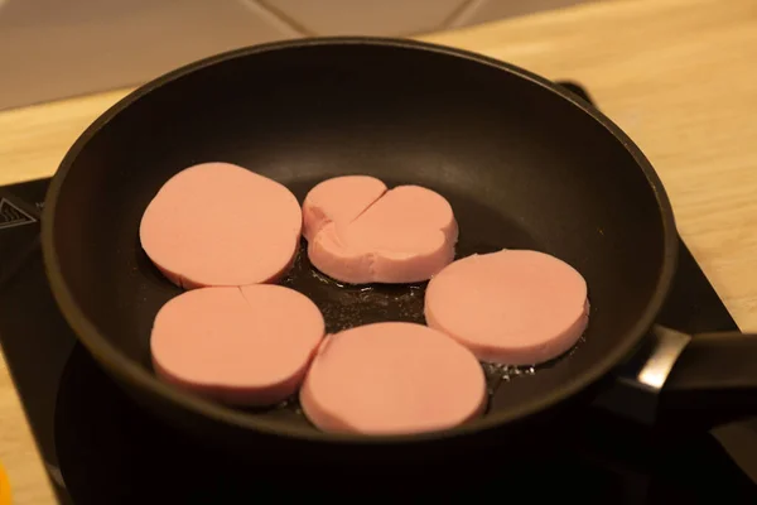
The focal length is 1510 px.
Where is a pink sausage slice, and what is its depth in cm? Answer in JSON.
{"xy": [393, 381], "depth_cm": 63.6}
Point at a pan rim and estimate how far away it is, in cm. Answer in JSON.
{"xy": [314, 436], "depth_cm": 55.7}
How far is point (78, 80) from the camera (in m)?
0.858
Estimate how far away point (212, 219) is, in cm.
74.4
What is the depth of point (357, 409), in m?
0.622
